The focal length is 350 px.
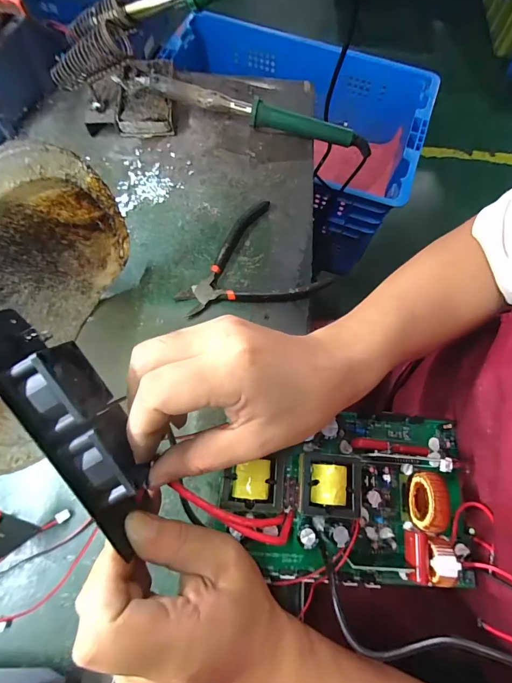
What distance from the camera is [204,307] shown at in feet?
1.130

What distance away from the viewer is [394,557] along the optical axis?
0.276 metres

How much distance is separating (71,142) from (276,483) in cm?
45.4

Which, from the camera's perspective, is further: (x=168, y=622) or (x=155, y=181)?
(x=155, y=181)

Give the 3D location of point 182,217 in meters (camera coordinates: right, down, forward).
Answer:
(-0.081, -0.140, 0.390)

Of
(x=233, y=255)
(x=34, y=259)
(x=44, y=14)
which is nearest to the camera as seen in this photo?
(x=34, y=259)

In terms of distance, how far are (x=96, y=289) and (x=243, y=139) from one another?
10.24 inches

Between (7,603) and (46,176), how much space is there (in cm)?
30.4

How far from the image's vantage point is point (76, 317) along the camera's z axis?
345mm

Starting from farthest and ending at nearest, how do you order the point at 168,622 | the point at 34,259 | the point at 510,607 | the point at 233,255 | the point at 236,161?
the point at 236,161 → the point at 233,255 → the point at 34,259 → the point at 510,607 → the point at 168,622

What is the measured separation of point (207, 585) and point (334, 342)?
0.160 metres

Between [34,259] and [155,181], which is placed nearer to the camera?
[34,259]

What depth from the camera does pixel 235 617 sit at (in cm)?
19.0

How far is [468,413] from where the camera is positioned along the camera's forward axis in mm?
298

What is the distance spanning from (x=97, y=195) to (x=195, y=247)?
117 millimetres

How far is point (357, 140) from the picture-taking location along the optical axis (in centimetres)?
43.0

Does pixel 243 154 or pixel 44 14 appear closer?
pixel 243 154

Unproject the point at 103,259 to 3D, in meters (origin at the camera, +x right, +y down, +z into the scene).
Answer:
(-0.142, -0.078, 0.333)

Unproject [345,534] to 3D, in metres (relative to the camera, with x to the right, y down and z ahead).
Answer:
(0.067, 0.142, 0.261)

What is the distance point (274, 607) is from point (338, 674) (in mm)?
55

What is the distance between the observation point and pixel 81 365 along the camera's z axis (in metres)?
0.197

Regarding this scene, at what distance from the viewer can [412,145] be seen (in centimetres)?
69.3

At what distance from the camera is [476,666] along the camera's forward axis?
37.6cm
